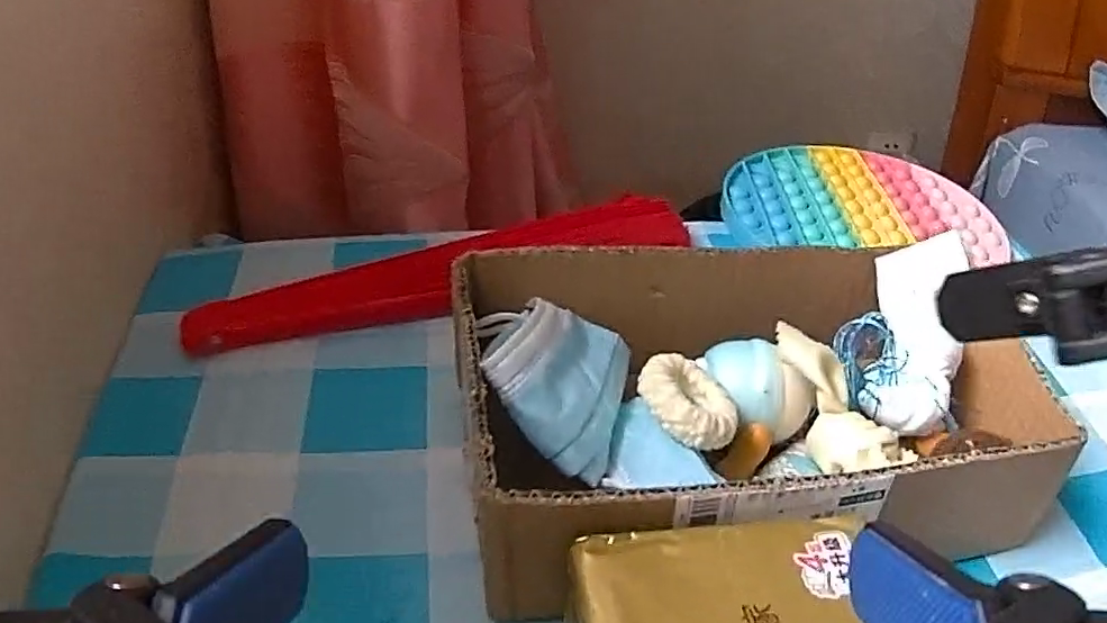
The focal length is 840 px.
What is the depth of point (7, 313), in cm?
27.9
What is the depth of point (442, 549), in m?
0.310
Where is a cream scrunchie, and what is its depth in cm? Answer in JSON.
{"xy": [678, 389], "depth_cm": 29.7}
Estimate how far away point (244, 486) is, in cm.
32.8
